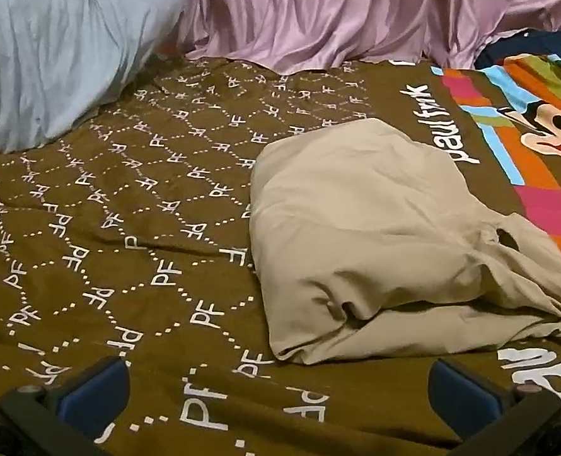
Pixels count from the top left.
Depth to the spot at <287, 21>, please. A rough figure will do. about 117 centimeters
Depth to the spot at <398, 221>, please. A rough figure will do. about 41 centimeters
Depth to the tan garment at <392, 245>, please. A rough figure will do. about 35 centimeters
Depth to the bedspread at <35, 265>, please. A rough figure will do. about 44 centimeters
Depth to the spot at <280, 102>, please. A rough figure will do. about 89 centimeters
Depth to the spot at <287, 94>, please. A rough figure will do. about 95 centimeters
